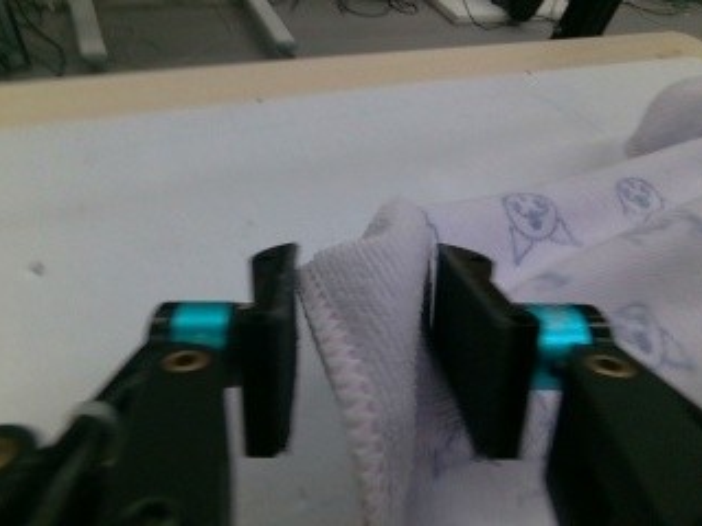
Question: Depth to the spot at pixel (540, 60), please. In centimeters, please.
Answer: 39.1 centimeters

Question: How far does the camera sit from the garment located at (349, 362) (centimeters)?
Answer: 8.6 centimeters

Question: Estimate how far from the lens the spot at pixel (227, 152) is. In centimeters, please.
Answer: 23.5 centimeters

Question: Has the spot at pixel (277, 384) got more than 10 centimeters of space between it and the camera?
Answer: no

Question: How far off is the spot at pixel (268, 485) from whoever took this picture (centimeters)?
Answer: 14.1 centimeters

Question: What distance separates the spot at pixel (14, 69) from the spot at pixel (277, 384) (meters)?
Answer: 1.591 meters

